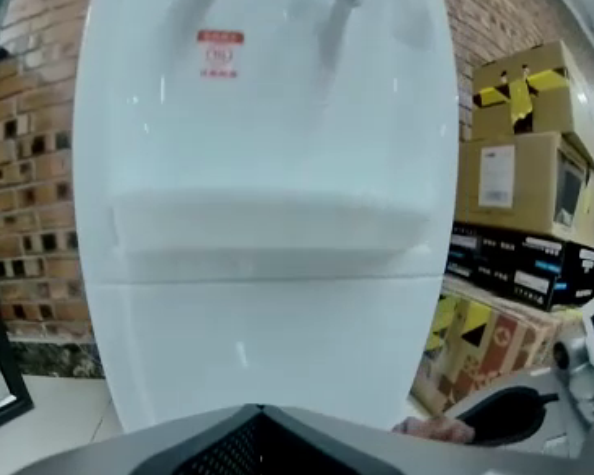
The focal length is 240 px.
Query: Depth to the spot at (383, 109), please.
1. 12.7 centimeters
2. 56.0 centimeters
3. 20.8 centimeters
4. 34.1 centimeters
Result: 3
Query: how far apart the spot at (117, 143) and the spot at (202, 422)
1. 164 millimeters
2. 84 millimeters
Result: 1
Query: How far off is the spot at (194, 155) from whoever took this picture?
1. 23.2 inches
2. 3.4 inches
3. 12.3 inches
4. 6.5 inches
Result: 4
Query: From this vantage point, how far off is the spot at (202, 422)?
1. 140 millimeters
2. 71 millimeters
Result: 2
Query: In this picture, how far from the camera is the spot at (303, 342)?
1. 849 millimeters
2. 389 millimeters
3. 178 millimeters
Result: 3
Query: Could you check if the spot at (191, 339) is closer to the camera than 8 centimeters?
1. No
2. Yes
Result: 1
